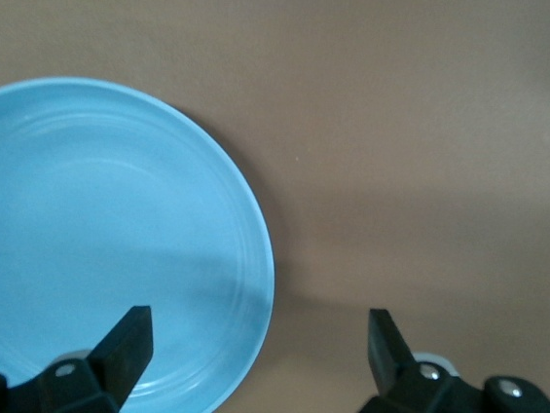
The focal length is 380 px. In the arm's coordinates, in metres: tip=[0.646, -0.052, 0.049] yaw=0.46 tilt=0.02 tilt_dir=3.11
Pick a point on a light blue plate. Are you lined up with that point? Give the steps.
Light blue plate: pixel (112, 207)
Going straight down, the gripper lands at: (269, 284)
Offset right in the picture ≈ -0.087 m
Offset up in the picture ≈ 0.040 m
Picture right, in the arm's axes = (cos(yaw), sin(yaw)) = (cos(0.46), sin(0.46)) = (0.896, 0.444)
Picture up, in the arm's axes = (-sin(yaw), cos(yaw)) = (-0.444, 0.896)
Move = offset right × picture right + offset up × picture up = -0.087 × (0.896, 0.444) + 0.040 × (-0.444, 0.896) = (-0.096, -0.003) m
Target = tip + move = (0.646, -0.052) + (-0.096, -0.003) = (0.550, -0.055) m
Length of the move = √((-0.096)² + (-0.003)²) = 0.096 m
Lined up (within 0.02 m)? 0.096 ≥ 0.02, so no
